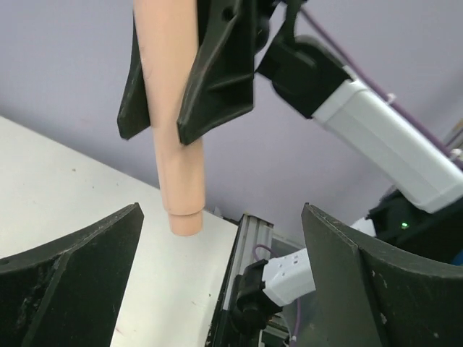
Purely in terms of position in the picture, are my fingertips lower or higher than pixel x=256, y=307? higher
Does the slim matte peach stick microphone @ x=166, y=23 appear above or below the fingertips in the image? above
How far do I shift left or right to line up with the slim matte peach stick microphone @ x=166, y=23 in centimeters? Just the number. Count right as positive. -3.0
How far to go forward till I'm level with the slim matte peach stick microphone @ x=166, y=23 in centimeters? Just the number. 8.0
